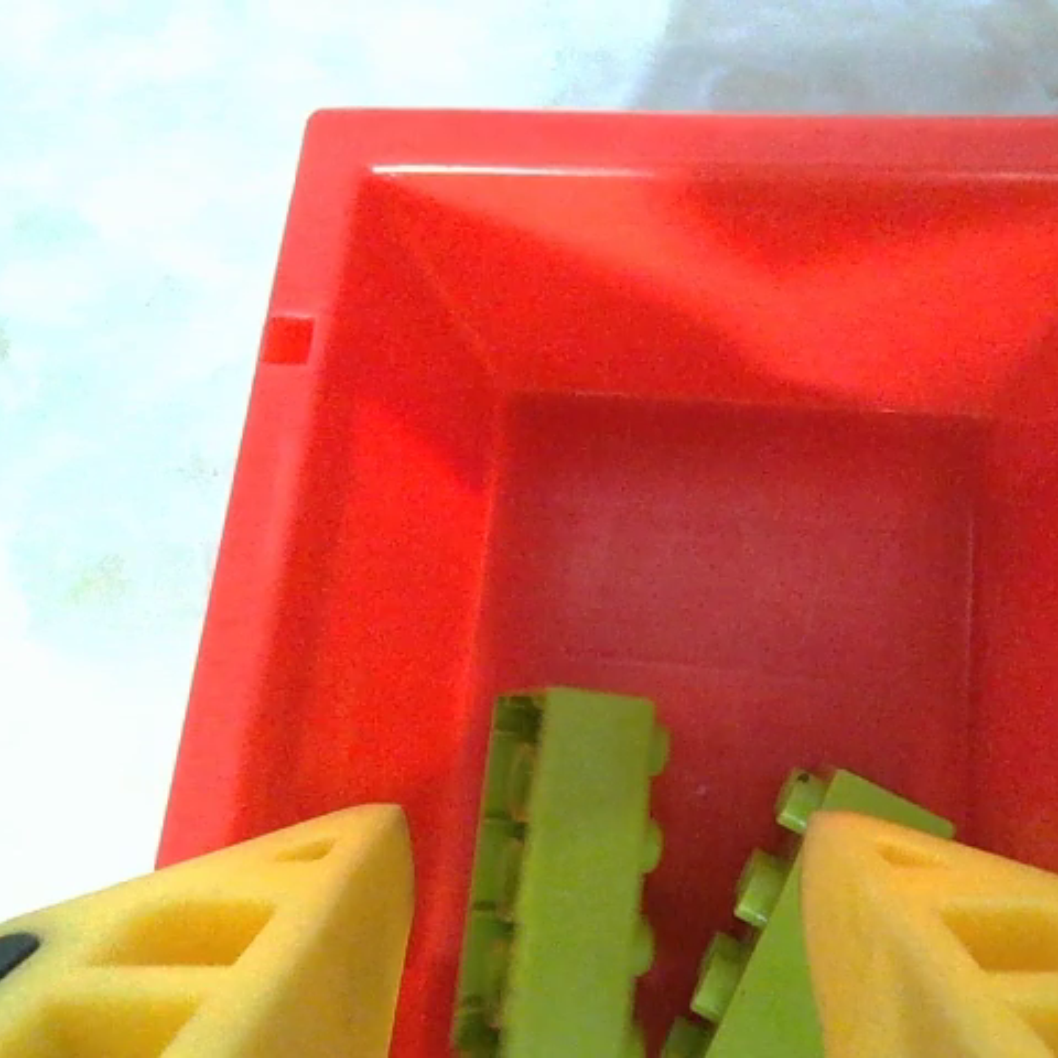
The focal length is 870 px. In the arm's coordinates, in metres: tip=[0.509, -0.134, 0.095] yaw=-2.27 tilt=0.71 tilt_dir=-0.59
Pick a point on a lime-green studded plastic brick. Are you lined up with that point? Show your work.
Lime-green studded plastic brick: pixel (556, 953)
Where the gripper would land, going straight down: (622, 832)
Error right in the picture: about -0.009 m
Error up in the picture: about -0.016 m
Picture right, in the arm's axes = (cos(yaw), sin(yaw)) = (cos(-2.27), sin(-2.27)) = (-0.644, -0.765)
Picture up, in the arm's axes = (-sin(yaw), cos(yaw)) = (0.765, -0.644)
Move = error right * picture right + error up * picture up = -0.009 * (-0.644, -0.765) + (-0.016) * (0.765, -0.644) = (-0.006, 0.017) m
Goal = tip + move = (0.509, -0.134) + (-0.006, 0.017) = (0.503, -0.117) m
Distance to move = sqrt((-0.006)^2 + 0.017^2) = 0.018 m
Lined up (within 0.02 m)? 0.018 < 0.02, so yes
